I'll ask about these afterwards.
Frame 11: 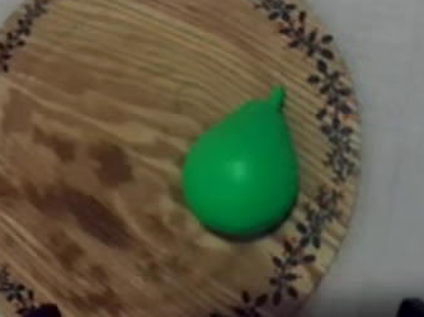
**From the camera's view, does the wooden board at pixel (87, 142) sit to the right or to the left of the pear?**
left

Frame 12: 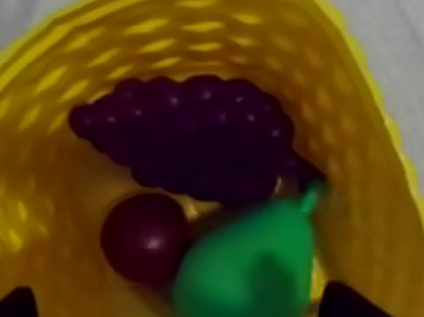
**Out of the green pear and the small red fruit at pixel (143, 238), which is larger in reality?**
green pear

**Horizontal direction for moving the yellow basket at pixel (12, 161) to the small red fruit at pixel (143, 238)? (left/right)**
right

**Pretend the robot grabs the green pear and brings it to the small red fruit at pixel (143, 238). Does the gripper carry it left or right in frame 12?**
left

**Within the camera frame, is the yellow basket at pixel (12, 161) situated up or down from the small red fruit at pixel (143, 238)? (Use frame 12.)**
up

